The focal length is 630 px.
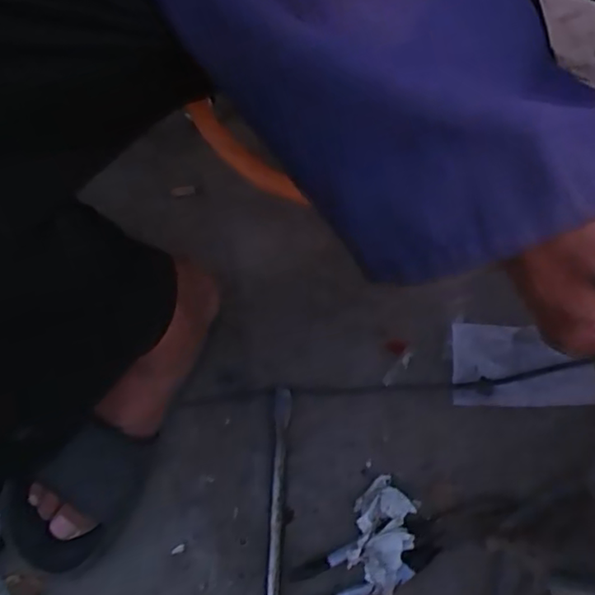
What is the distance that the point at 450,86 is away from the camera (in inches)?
9.24

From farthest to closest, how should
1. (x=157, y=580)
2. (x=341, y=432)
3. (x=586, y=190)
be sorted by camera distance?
(x=341, y=432) > (x=157, y=580) > (x=586, y=190)

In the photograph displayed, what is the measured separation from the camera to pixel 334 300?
60.7 centimetres

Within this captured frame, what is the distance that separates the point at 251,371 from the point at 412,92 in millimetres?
376

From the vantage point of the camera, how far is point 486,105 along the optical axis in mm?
232

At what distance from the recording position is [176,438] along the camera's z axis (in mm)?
531

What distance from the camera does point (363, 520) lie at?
504mm

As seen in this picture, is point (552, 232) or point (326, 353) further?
point (326, 353)

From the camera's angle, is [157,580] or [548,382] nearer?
[157,580]

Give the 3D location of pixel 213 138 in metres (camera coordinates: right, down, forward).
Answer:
(-0.074, -0.141, 0.580)

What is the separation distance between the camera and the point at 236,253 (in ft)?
2.025

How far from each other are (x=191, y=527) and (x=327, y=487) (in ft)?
0.383

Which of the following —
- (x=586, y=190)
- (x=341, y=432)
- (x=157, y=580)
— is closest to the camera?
(x=586, y=190)

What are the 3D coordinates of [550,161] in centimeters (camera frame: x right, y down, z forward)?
(9.2, -4.9, 23.0)

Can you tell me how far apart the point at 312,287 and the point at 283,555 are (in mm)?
248

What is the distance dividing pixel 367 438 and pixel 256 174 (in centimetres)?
25.4

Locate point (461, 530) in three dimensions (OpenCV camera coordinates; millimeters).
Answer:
(138, 195, 510)

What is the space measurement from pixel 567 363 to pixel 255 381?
290 millimetres

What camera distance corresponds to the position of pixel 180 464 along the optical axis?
52.9cm

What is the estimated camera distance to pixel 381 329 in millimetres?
592

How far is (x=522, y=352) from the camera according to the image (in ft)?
1.920

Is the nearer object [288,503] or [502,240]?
[502,240]

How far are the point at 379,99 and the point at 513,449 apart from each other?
0.419m
